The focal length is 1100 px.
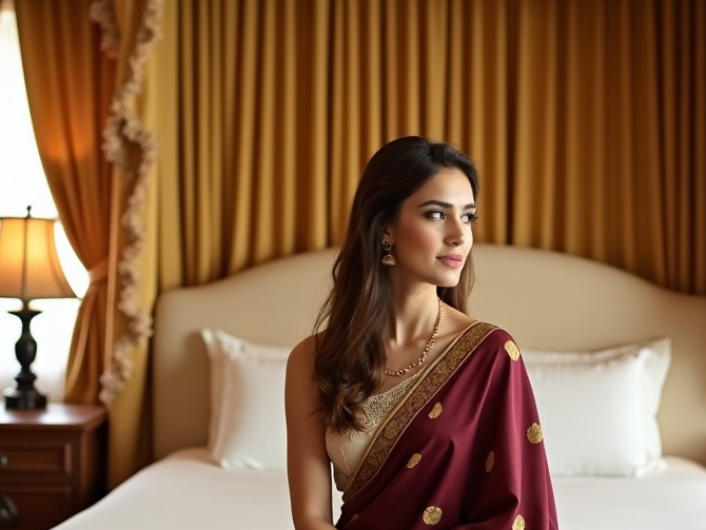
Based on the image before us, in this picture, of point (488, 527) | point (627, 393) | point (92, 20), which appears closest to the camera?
point (488, 527)

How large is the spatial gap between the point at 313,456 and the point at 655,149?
2174 mm

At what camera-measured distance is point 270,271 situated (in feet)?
12.7

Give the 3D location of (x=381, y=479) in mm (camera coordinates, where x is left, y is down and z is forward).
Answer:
(-55, 412, 2093)

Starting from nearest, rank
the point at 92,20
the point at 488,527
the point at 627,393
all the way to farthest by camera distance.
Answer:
1. the point at 488,527
2. the point at 627,393
3. the point at 92,20

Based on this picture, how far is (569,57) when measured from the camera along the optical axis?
12.8 feet

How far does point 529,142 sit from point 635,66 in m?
0.47

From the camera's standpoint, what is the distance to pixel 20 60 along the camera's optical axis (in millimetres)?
4171

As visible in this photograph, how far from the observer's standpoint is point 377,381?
2.17 metres

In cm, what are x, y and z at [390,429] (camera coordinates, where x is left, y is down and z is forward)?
(-7, 32, 212)

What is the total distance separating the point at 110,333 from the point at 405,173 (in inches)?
76.9

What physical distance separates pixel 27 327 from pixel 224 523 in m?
1.35

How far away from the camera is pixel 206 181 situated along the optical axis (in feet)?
13.2

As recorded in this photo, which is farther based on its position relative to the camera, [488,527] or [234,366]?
[234,366]

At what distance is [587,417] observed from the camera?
3.39m

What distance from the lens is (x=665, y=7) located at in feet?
12.6

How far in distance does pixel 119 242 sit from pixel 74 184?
393 mm

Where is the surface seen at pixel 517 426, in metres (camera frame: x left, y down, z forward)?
(-0.31, 0.31, 2.07)

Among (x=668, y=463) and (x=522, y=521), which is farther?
(x=668, y=463)

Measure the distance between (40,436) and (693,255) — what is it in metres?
2.33

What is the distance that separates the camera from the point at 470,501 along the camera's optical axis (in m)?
2.07

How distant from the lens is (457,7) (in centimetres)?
395

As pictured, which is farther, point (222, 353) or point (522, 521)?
point (222, 353)
